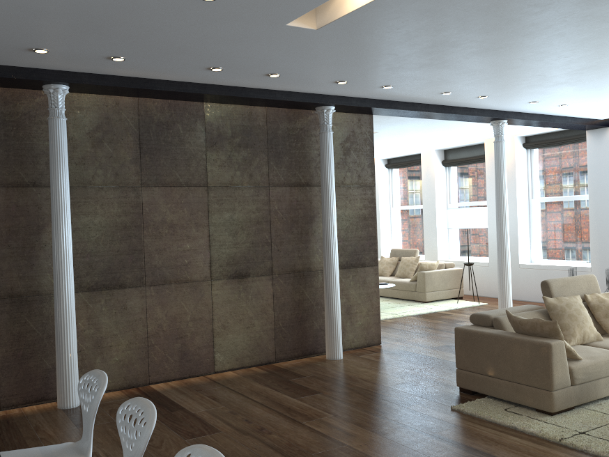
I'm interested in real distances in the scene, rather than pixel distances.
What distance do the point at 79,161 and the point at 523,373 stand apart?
439 centimetres

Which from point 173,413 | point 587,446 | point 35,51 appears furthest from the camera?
point 173,413

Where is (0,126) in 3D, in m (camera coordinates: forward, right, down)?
(5.49, -2.73, -0.92)

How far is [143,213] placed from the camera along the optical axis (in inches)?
244

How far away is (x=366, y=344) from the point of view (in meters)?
7.69

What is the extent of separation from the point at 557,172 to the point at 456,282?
2.67m

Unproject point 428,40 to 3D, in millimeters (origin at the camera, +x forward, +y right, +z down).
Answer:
(4926, 982, -1498)

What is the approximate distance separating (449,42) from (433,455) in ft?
10.4

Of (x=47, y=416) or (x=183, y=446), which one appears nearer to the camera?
(x=183, y=446)

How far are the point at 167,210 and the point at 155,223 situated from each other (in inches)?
7.3

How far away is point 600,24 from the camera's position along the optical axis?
4.70m

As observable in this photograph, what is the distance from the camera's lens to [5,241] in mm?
5507

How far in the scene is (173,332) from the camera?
6.34 meters

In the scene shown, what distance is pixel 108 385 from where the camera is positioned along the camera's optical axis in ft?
19.6

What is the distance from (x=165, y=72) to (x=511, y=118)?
5074 mm

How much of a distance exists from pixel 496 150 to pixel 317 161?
288cm

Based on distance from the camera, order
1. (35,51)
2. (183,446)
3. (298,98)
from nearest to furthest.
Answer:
(183,446) < (35,51) < (298,98)

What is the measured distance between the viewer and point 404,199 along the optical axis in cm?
1440

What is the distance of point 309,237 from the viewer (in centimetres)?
726

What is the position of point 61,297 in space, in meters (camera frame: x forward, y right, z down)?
(5.48, -2.17, 0.61)

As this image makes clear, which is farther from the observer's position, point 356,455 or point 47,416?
point 47,416

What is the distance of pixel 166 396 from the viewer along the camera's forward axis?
5.77 metres

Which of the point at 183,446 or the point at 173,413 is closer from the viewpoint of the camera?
the point at 183,446
